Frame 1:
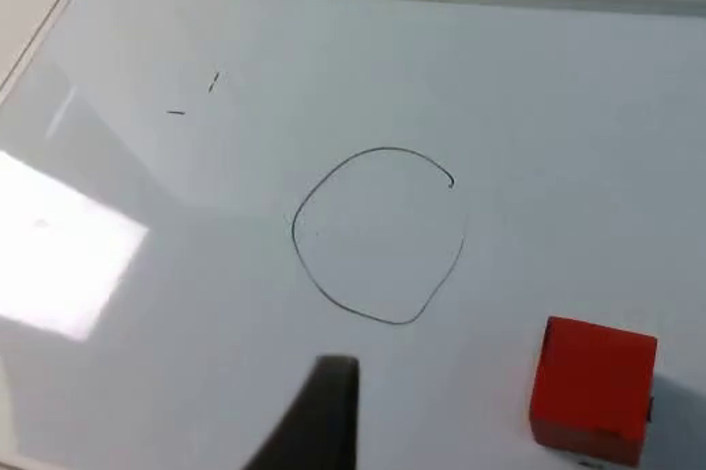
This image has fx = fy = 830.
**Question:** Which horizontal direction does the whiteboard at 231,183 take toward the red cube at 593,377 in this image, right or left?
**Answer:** Right

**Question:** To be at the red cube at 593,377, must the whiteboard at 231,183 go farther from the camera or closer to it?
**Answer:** Closer

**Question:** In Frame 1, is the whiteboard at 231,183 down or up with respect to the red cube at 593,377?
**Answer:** Up

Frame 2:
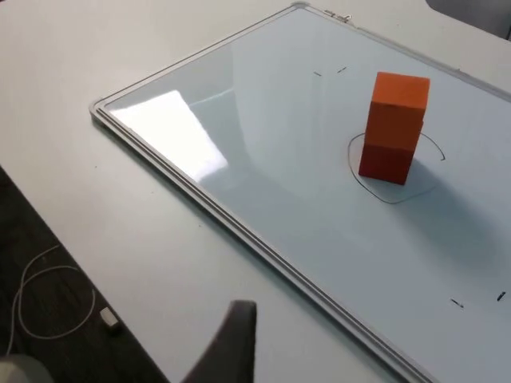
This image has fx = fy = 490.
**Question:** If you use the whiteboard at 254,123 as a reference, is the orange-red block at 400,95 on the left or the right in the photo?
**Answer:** Right

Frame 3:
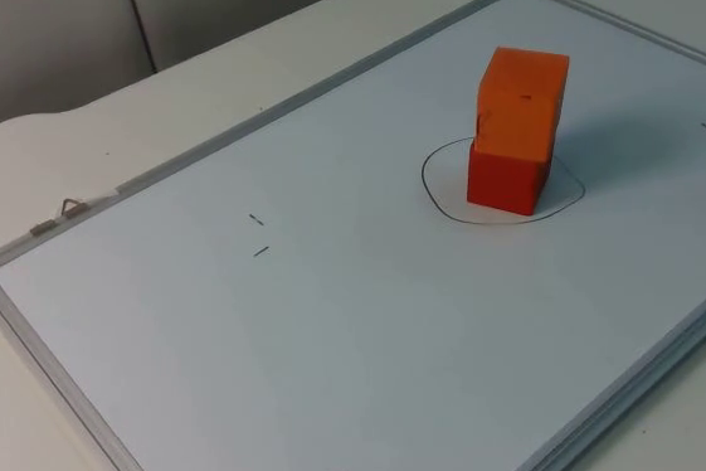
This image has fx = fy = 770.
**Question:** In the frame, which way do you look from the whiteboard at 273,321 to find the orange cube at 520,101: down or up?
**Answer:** Up

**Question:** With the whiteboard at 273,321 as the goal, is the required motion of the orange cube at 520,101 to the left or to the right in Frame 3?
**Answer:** Left

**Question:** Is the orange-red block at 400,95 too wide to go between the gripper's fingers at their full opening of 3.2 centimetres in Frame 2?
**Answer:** Yes

